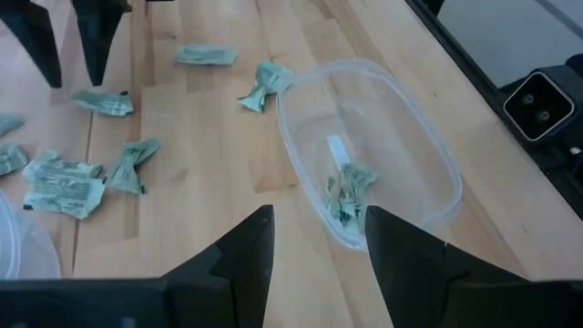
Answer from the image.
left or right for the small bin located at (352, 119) right
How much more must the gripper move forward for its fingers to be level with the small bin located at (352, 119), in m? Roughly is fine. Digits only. 0.17
